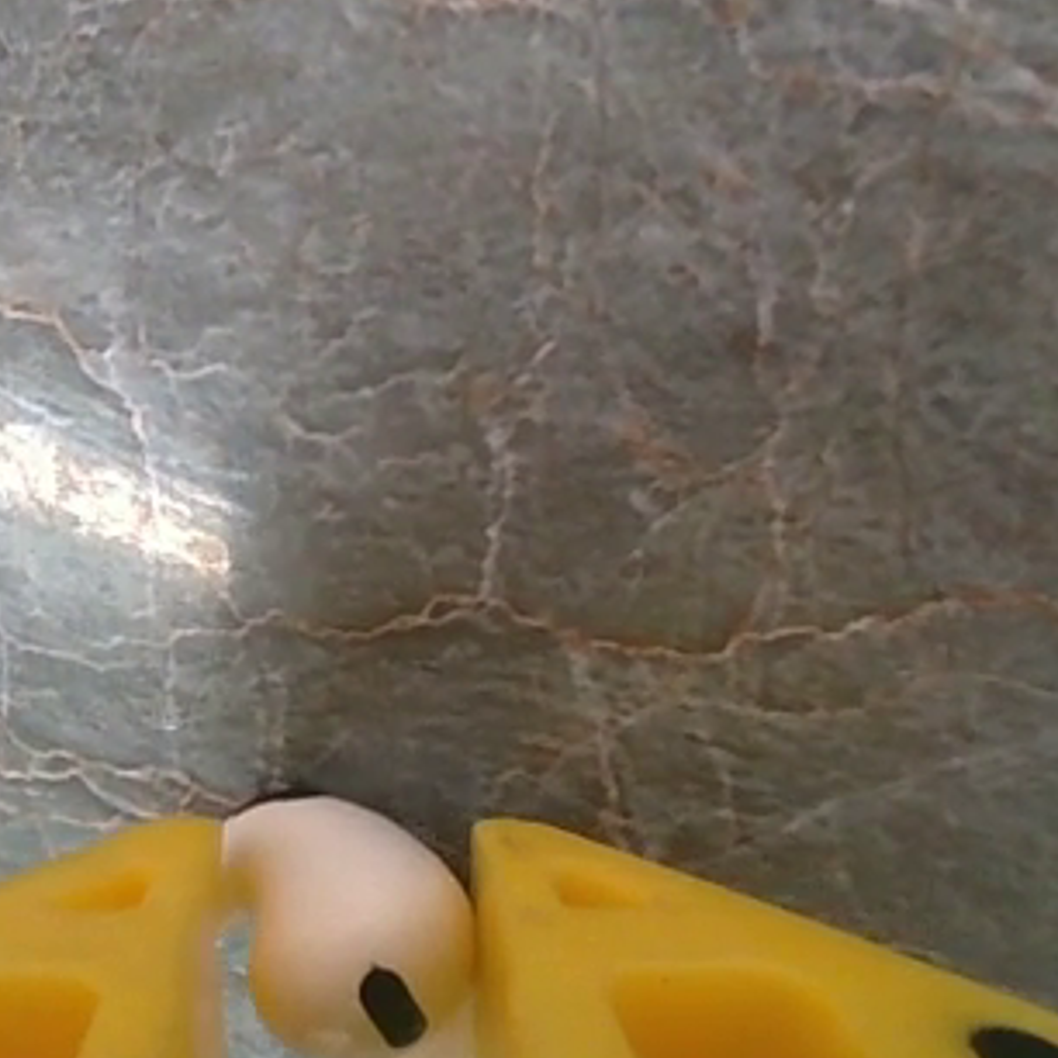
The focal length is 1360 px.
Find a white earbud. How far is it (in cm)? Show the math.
Position in the image: (364, 928)
Opposite edges: (249, 965), (470, 960)
Apparent size = √((470 − 249)² + (965 − 960)²) = 221 px
Actual size ≈ 1.4 cm
Depth = focal length × actual size / apparent size = 1360 × 1.4 / 221 = 8.6 cm
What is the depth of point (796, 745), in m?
0.085
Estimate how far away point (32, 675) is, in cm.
10.0
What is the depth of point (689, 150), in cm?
7.7
